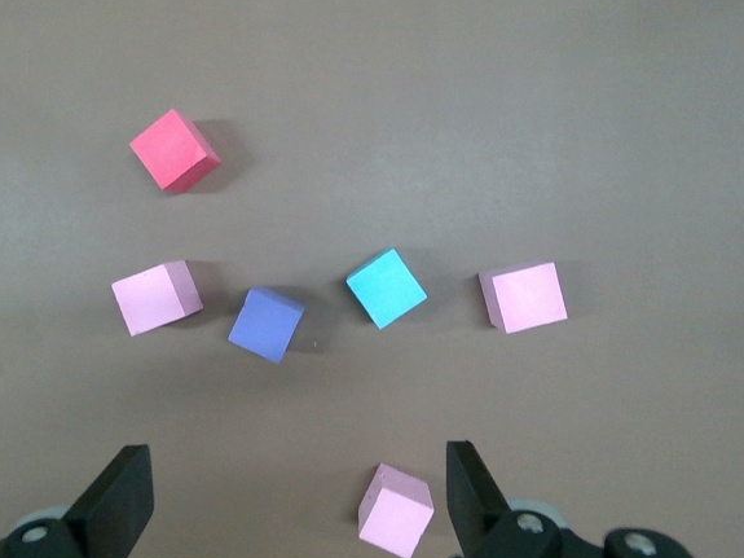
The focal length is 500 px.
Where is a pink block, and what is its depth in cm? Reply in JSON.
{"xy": [172, 148], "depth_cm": 50.9}
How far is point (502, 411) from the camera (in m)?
0.564
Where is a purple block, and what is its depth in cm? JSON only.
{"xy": [268, 319], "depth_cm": 51.4}
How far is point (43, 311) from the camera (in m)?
0.590
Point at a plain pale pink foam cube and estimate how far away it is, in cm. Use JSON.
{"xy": [155, 297], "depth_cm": 51.8}
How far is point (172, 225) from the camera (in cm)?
57.5
